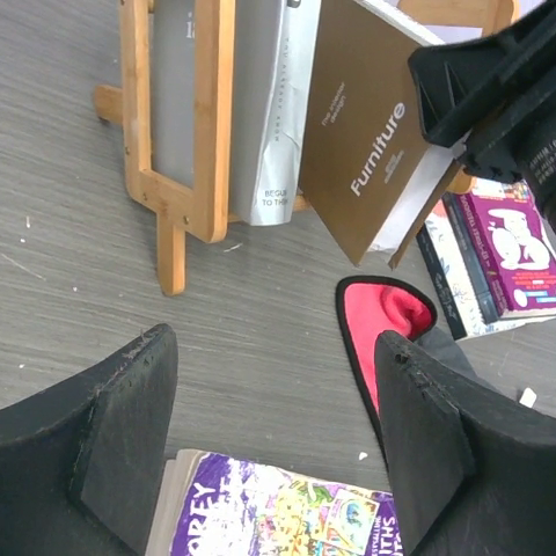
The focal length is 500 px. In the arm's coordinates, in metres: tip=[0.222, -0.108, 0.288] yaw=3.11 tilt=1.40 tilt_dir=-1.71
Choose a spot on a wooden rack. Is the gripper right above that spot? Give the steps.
Wooden rack: pixel (189, 207)
Where the gripper would land: (74, 463)
Offset right in the picture ≈ 0.031 m
Offset up in the picture ≈ 0.174 m
Picture right, in the arm's axes = (cos(yaw), sin(yaw)) = (cos(3.11), sin(3.11)) = (-1.000, 0.032)
Picture up, in the arm's axes = (-sin(yaw), cos(yaw)) = (-0.032, -1.000)
Move = offset right × picture right + offset up × picture up = 0.031 × (-1.000, 0.032) + 0.174 × (-0.032, -1.000) = (-0.037, -0.173) m
Goal = tip + move = (0.222, -0.108) + (-0.037, -0.173) = (0.185, -0.281) m
Length of the move = √((-0.037)² + (-0.173)²) = 0.177 m
Lined up (within 0.02 m)? 0.177 ≥ 0.02, so no
